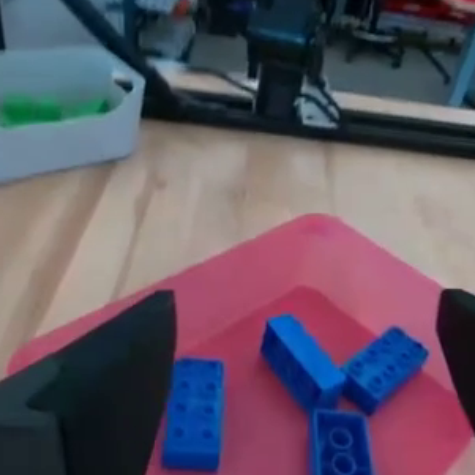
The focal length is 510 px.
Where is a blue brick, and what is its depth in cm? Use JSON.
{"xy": [390, 360], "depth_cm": 34.4}
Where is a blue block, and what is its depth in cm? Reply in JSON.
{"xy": [194, 417], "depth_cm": 28.6}
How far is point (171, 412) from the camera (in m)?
0.288
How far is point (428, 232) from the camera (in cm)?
51.6
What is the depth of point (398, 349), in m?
0.352
